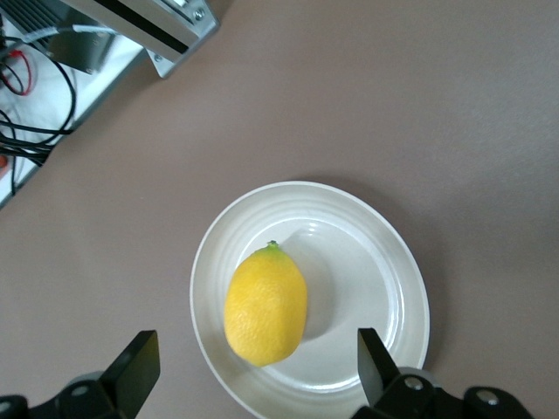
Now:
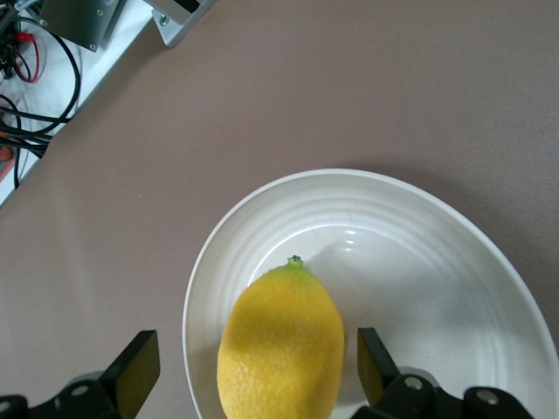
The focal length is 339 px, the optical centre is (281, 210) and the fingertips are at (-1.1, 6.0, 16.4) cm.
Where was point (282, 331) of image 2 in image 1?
[268, 288]
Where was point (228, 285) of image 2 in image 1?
[222, 265]
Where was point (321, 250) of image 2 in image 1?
[290, 235]
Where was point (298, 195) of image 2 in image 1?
[272, 198]
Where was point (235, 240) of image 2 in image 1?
[227, 231]
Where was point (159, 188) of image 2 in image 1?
[159, 191]
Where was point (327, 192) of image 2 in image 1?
[293, 196]
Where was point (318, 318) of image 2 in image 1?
[290, 280]
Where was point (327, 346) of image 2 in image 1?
[297, 296]
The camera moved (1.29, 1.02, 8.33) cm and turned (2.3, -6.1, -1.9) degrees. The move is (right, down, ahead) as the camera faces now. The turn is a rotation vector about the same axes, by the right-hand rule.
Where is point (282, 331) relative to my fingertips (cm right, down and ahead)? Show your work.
Same point in image 1: (268, 288)
Lens distortion: small
Corrected for the turn = (268, 288) rotated by (-2.3, 6.1, 1.9) degrees = (301, 303)
Parallax in y = 303 - 331 = -28 px
Pixels from centre = 303 - 210 = 93 px
Depth = (focal length * move down - pixels from centre * move ahead) / parallax = (339 * 1.02 - 93 * 8.33) / (-28) = (345.78 - 774.69) / (-28) = -428.91 / (-28) = 15.3 cm
Right of the camera = (x - centre x) * depth / focal length = (282 - 281) * 15.3 / 339 = 0.0 cm
Down from the camera = (y - centre y) * depth / focal length = (331 - 210) * 15.3 / 339 = 5.5 cm
Offset = (right, down, depth) - fingertips = (0.0, 5.5, 15.3) - (-1.1, 6.0, 16.4) = (1.1, -0.5, -1.1) cm
If I closed now, would that point be between the fingertips? yes
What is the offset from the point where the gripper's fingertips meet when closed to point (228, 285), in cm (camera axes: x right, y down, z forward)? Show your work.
Same point in image 1: (222, 265)
Lens distortion: small
Corrected for the turn = (222, 265) rotated by (-2.3, 6.1, 1.9) degrees = (256, 277)
Parallax in x = 256 - 228 = 28 px
Pixels from centre = 256 - 281 = -25 px
Depth = (focal length * move right - pixels from centre * move ahead) / parallax = (339 * 1.29 - (-25) * 8.33) / 28 = (437.31 - (-208.25)) / 28 = 645.56 / 28 = 23.1 cm
Right of the camera = (x - centre x) * depth / focal length = (228 - 281) * 23.1 / 339 = -3.6 cm
Down from the camera = (y - centre y) * depth / focal length = (285 - 210) * 23.1 / 339 = 5.1 cm
Offset = (right, down, depth) - fingertips = (-3.6, 5.1, 23.1) - (-1.1, 6.0, 16.4) = (-2.5, -0.9, 6.7) cm
If I closed now, would that point be between the fingertips? no
